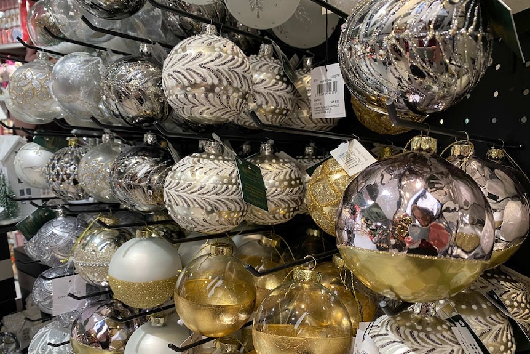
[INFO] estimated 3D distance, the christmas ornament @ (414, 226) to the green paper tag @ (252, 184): 7.7 inches.
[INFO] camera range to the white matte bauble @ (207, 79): 17.5 inches.
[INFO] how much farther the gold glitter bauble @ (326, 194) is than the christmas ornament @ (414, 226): 6.1 inches.
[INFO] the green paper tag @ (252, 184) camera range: 18.8 inches.
